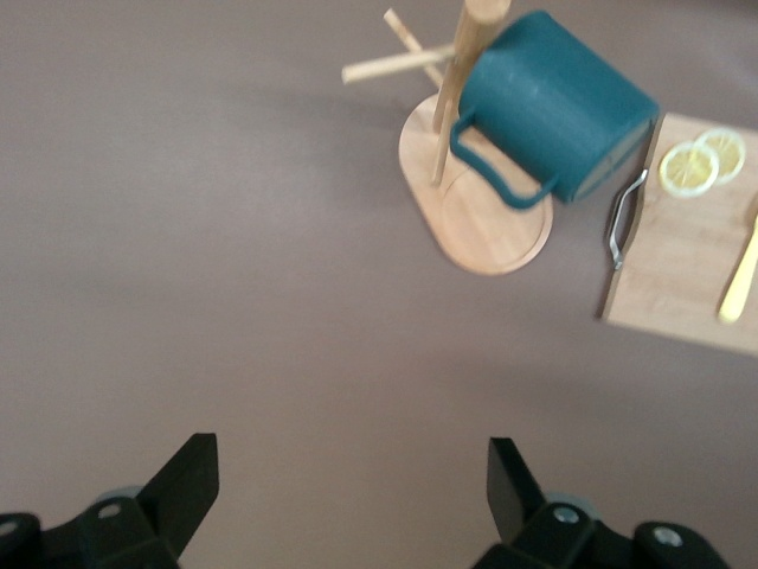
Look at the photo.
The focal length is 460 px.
What distance along the pointing axis separates the jaws from the teal cup near x=566, y=117 (cm)? Answer in JSON.
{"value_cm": 11.6}

What distance along the pointing axis separates the jaws from the handle near x=467, y=154 (cm)? Answer in JSON.
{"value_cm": 14.7}

Does the handle near x=467, y=154 appear on the left or right relative to the tool tip? Answer in JSON.
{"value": "right"}

In this wrist-cam shot, is the teal cup near x=566, y=117 right of the fingers? Answer in JSON.
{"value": true}

